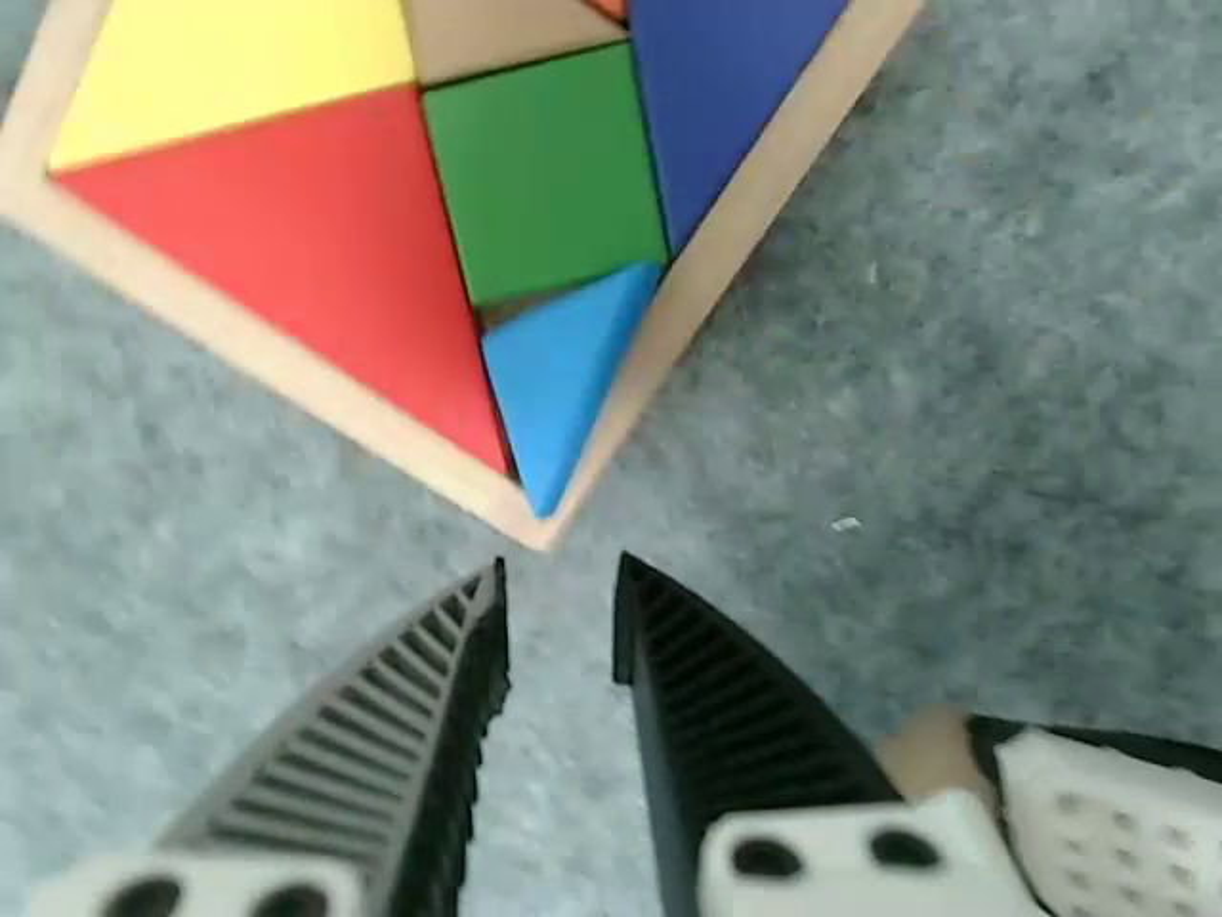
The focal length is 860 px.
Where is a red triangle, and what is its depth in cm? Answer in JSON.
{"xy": [308, 214], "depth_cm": 15.2}
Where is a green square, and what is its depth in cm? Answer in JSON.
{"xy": [541, 148], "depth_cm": 14.6}
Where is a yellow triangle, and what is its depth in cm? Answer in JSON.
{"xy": [180, 67], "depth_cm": 14.8}
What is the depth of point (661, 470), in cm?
16.9
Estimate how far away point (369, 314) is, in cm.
15.6
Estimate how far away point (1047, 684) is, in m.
0.171
